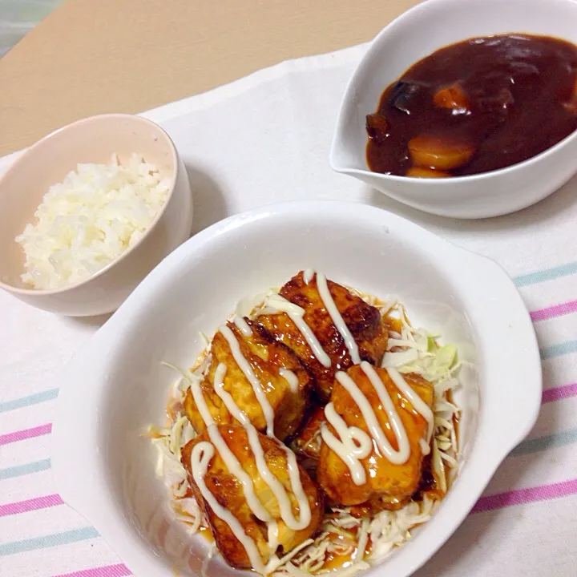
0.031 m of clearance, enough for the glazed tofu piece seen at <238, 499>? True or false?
false
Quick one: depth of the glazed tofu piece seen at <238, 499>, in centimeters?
40.1 cm
